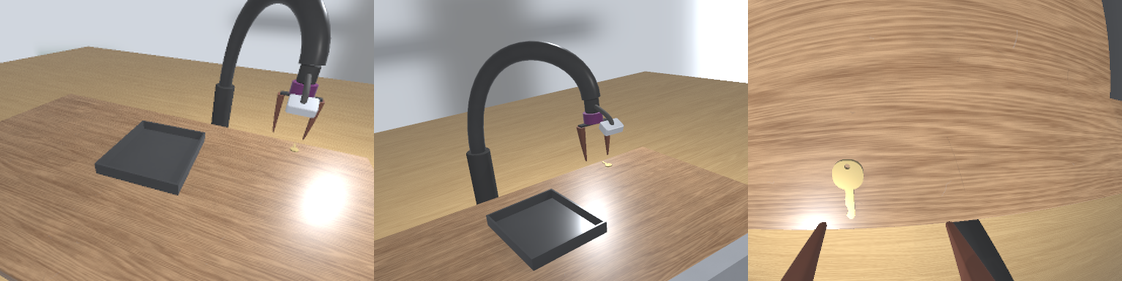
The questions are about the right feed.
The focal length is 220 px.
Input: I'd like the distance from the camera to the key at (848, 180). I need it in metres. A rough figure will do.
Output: Maybe 0.14 metres.
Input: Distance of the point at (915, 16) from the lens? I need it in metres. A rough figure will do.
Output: The depth is 0.13 metres.
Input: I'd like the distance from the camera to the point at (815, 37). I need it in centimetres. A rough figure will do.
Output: The camera is 11 centimetres from the point at (815, 37).
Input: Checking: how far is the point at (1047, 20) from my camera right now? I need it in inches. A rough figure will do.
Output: It's about 6 inches away.
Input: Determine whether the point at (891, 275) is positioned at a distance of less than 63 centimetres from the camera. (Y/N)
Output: N
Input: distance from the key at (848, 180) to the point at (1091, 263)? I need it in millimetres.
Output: 2546 millimetres
